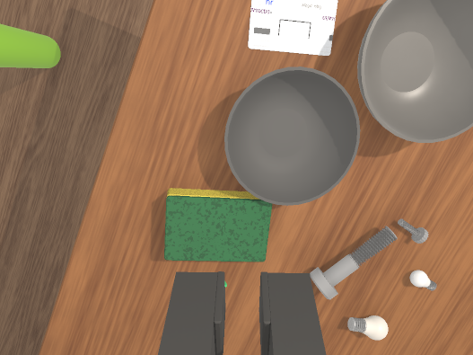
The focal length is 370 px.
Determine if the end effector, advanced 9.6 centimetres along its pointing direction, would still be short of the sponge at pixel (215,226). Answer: yes
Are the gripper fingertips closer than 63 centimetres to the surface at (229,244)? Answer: yes
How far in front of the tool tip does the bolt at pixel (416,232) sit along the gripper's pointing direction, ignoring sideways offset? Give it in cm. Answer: approx. 27 centimetres
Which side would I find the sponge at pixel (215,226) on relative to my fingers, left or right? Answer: left
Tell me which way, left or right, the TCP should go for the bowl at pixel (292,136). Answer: right
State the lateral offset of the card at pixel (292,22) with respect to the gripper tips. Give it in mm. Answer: right by 47 millimetres
